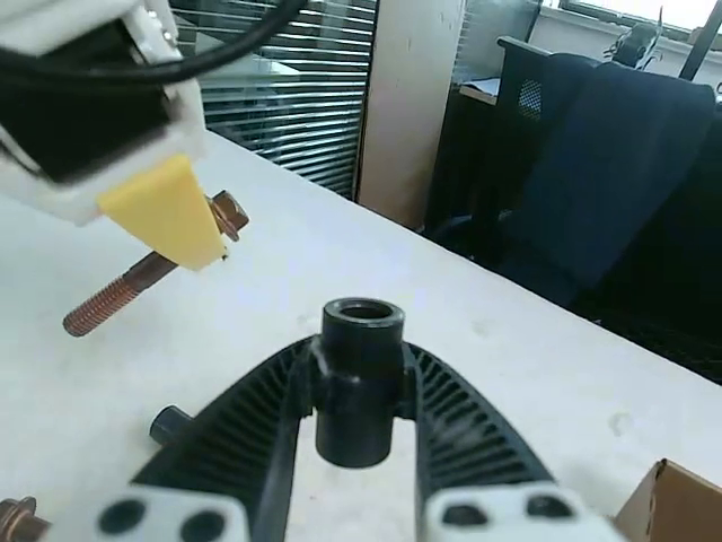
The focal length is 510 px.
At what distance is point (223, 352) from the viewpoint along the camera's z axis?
301 mm

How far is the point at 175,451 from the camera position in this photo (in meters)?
0.088

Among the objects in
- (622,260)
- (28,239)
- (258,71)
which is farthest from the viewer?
(258,71)

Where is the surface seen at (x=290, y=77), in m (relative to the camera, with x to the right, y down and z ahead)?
(-0.151, -0.360, 0.948)

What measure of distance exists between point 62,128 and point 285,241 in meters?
0.333

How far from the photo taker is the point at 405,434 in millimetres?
279

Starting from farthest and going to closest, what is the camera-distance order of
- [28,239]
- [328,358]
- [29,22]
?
[28,239] > [328,358] > [29,22]

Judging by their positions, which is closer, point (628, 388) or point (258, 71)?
point (628, 388)

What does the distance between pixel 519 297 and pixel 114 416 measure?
1.056ft

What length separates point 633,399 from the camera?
0.353m

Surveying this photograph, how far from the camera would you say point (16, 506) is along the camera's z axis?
0.618ft

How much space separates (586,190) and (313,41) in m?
0.685

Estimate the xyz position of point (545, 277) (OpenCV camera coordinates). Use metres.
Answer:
(0.162, 0.005, 0.475)

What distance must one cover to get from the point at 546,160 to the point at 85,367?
1.284 feet

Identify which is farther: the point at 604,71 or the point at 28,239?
the point at 604,71

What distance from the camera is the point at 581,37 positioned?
5.837ft

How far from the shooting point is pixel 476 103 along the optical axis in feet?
5.036

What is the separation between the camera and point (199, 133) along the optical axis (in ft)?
0.393

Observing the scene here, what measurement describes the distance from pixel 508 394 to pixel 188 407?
0.632 feet

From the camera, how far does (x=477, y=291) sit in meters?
0.432

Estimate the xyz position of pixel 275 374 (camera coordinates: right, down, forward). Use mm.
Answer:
(-21, 23, 112)

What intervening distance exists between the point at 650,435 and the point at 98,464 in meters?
0.314

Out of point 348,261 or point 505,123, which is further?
point 505,123
